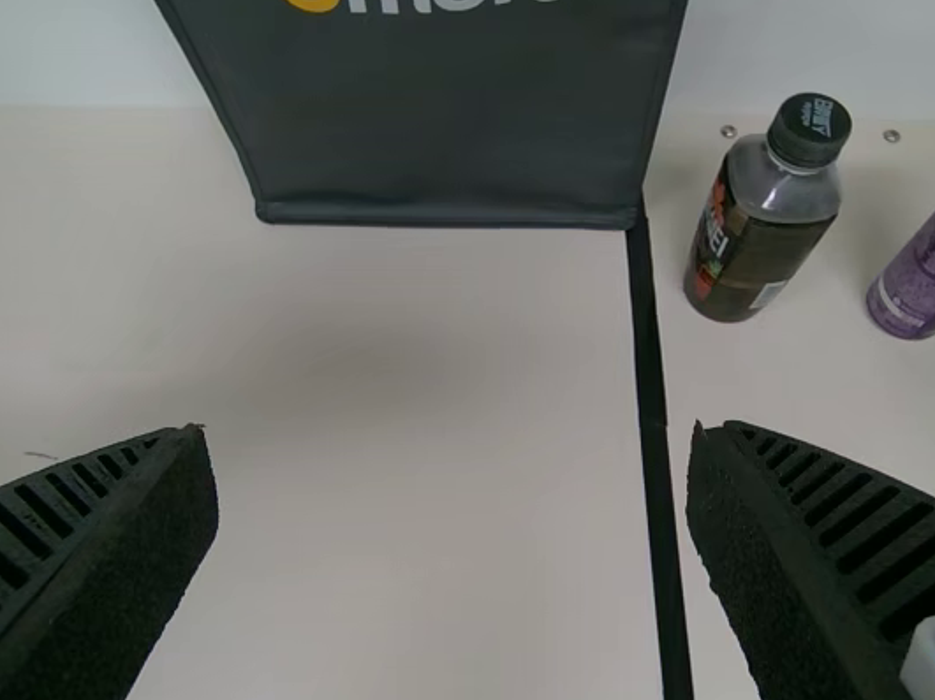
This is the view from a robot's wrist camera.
**Tell me if the bottle at (772, 204) would slide into a 3 centimeters opening without touching the sides.**
no

**Any idea how far the black strip at (643, 294) is from the bottle at (772, 204) in cm?**
approximately 13.6 centimeters

**which one is more distant the bottle at (772, 204) or the black strip at (643, 294)**
the black strip

